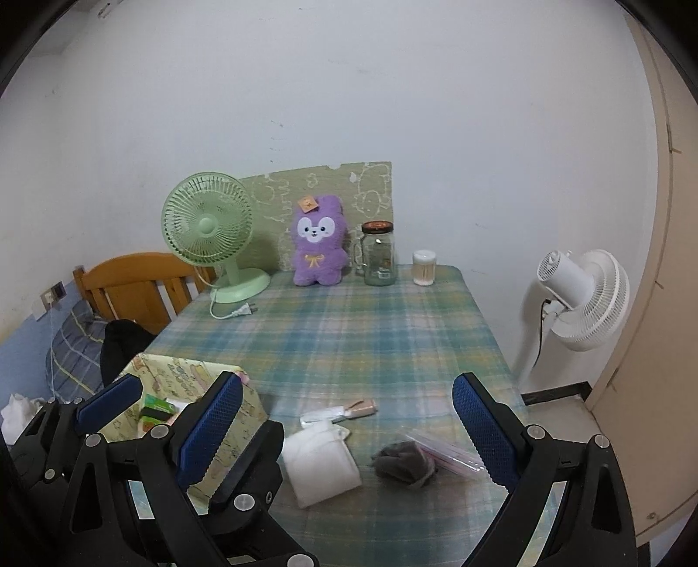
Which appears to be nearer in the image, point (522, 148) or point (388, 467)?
point (388, 467)

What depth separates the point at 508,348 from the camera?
830 millimetres

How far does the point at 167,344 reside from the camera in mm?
491

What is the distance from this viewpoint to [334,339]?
1.551 feet

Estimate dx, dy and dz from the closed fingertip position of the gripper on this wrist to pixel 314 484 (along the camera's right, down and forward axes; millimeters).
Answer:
(-35, 156, 103)

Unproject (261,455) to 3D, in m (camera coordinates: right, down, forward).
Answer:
(-0.034, 0.062, 0.090)

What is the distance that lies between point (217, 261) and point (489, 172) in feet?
2.33

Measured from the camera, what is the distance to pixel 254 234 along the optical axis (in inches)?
28.44

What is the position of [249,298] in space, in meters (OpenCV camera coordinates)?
(-0.243, -0.004, 0.641)

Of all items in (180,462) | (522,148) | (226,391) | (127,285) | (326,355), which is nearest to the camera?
(180,462)

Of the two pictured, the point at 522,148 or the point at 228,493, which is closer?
the point at 228,493

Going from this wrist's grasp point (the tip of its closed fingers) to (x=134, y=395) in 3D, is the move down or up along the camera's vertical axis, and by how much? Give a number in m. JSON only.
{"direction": "down", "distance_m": 0.024}

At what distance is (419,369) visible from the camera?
387 mm

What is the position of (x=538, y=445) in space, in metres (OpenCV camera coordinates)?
(0.058, 0.044, 0.057)

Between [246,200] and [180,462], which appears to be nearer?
[180,462]

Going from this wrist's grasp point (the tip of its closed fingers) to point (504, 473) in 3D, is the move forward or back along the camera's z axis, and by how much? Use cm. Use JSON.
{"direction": "back", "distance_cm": 6.9}

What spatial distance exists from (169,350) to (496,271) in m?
0.86

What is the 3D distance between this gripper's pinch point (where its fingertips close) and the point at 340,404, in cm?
24.1

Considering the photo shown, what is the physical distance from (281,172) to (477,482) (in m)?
0.74

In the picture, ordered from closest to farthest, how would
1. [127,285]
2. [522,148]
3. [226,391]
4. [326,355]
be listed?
[226,391] → [326,355] → [522,148] → [127,285]

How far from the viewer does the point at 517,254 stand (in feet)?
2.18

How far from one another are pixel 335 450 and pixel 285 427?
8.9 centimetres

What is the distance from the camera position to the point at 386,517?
0.666 ft

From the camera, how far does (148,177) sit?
0.64m

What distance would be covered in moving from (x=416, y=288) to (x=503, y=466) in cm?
56.1

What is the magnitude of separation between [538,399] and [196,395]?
1350mm

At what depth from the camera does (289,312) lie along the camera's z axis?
0.57 metres
